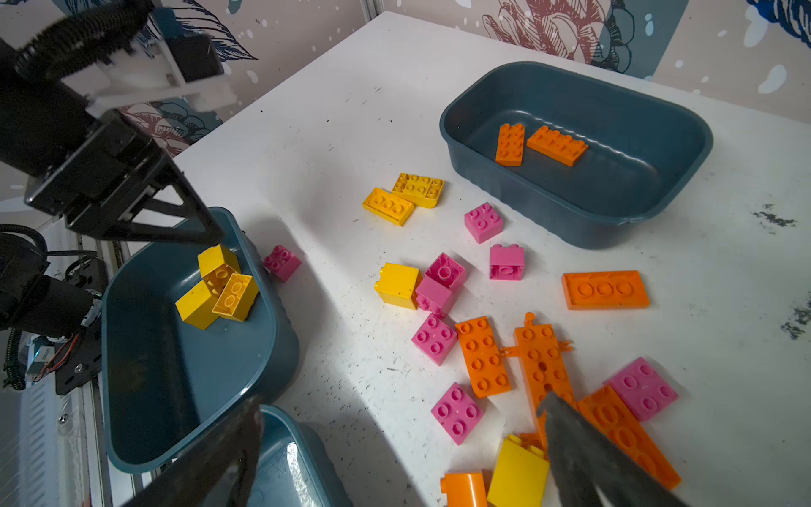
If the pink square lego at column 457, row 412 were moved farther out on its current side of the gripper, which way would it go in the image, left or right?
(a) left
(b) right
(b)
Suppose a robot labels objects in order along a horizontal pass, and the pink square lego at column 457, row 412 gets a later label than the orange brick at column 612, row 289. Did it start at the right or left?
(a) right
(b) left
(a)
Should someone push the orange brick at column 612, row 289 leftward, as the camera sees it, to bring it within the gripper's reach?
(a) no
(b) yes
(b)
